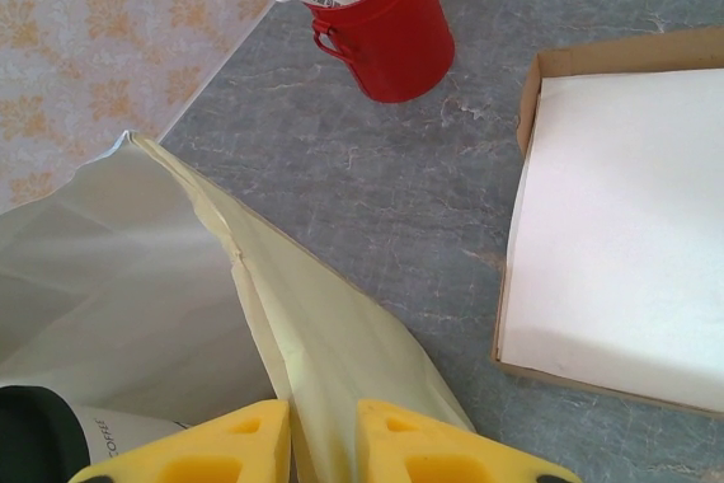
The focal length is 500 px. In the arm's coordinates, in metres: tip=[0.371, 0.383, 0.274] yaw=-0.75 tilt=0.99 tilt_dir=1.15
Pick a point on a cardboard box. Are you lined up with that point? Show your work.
Cardboard box: pixel (691, 48)
Spot straight below the gripper: (325, 421)
Offset right in the picture ≈ 0.149 m
Offset up in the picture ≈ 0.220 m
Picture right, in the arm's axes = (cos(yaw), sin(yaw)) = (cos(-0.75), sin(-0.75)) = (0.732, -0.682)
Picture up, in the arm's axes = (-sin(yaw), cos(yaw)) = (0.682, 0.732)
Move = offset right × picture right + offset up × picture up = 0.149 × (0.732, -0.682) + 0.220 × (0.682, 0.732) = (0.259, 0.059) m
Goal = tip + move = (0.371, 0.383) + (0.259, 0.059) = (0.630, 0.442) m
Distance to move = √(0.259² + 0.059²) = 0.266 m
Lined up (within 0.02 m)? 0.266 ≥ 0.02, so no
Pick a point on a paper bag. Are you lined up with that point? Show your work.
Paper bag: pixel (123, 292)
Spot straight below the gripper: (325, 421)
Offset right in the picture ≈ -0.133 m
Offset up in the picture ≈ 0.067 m
Picture right, in the arm's axes = (cos(yaw), sin(yaw)) = (cos(-0.75), sin(-0.75)) = (0.732, -0.682)
Picture up, in the arm's axes = (-sin(yaw), cos(yaw)) = (0.682, 0.732)
Move = offset right × picture right + offset up × picture up = -0.133 × (0.732, -0.682) + 0.067 × (0.682, 0.732) = (-0.052, 0.140) m
Goal = tip + move = (0.371, 0.383) + (-0.052, 0.140) = (0.319, 0.523) m
Distance to move = √((-0.052)² + 0.140²) = 0.149 m
Lined up (within 0.02 m)? 0.149 ≥ 0.02, so no
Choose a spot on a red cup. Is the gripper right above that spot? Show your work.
Red cup: pixel (391, 38)
Spot straight below the gripper: (325, 421)
Offset right in the picture ≈ -0.027 m (measured in the arm's xy plane; from this camera angle, the point appears right of the landing spot)
Offset up in the picture ≈ 0.284 m
Picture right, in the arm's axes = (cos(yaw), sin(yaw)) = (cos(-0.75), sin(-0.75)) = (0.732, -0.682)
Picture up, in the arm's axes = (-sin(yaw), cos(yaw)) = (0.682, 0.732)
Move = offset right × picture right + offset up × picture up = -0.027 × (0.732, -0.682) + 0.284 × (0.682, 0.732) = (0.174, 0.226) m
Goal = tip + move = (0.371, 0.383) + (0.174, 0.226) = (0.545, 0.609) m
Distance to move = √(0.174² + 0.226²) = 0.285 m
Lined up (within 0.02 m)? 0.285 ≥ 0.02, so no
